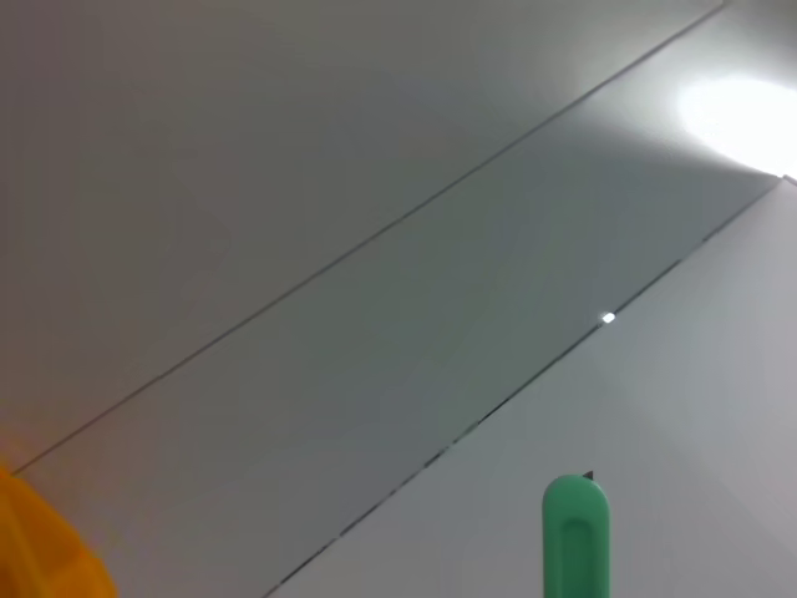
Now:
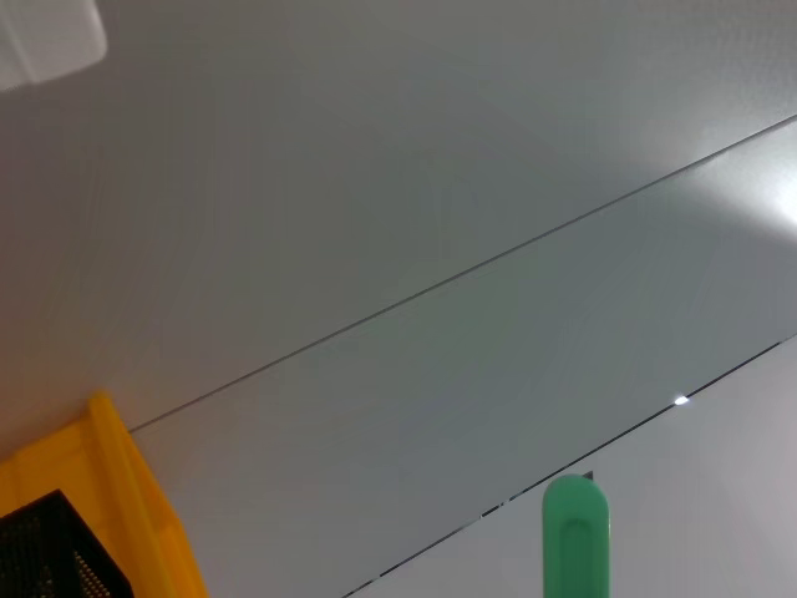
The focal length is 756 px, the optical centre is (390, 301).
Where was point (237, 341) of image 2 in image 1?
[126, 359]
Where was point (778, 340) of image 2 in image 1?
[687, 254]
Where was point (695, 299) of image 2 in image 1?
[600, 231]
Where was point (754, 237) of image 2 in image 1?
[649, 162]
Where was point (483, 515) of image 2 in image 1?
[425, 465]
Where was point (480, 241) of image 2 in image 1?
[371, 213]
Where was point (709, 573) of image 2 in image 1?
[644, 491]
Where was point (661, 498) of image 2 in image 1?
[592, 426]
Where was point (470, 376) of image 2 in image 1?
[386, 345]
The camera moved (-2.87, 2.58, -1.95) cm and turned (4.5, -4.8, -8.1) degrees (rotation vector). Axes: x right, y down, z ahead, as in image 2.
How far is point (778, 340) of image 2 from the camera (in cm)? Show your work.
In image 1: (687, 254)
Lens distortion: small
Without the rotation = (687, 254) rotated by (-4.5, 4.8, 8.1) degrees = (762, 361)
Disparity in y = 361 - 340 = 21 px
Pixels from centre = 361 - 301 = 60 px
Depth = (focal length · move down - pixels from centre · move ahead) / disparity = (756 · 2.58 - 60 · (-1.95)) / 21 = (1950.48 - (-117)) / 21 = 2067.48 / 21 = 98.5 cm
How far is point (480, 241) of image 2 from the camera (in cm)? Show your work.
In image 1: (371, 213)
Lens distortion: small
Without the rotation = (371, 213) rotated by (-4.5, 4.8, 8.1) degrees = (443, 275)
Disparity in x = 443 - 480 = -37 px
Pixels from centre = 443 - 390 = 53 px
Depth = (focal length · move right - pixels from centre · move ahead) / disparity = (756 · (-2.87) - 53 · (-1.95)) / (-37) = (-2169.72 - (-103.35)) / (-37) = -2066.37 / (-37) = 55.8 cm
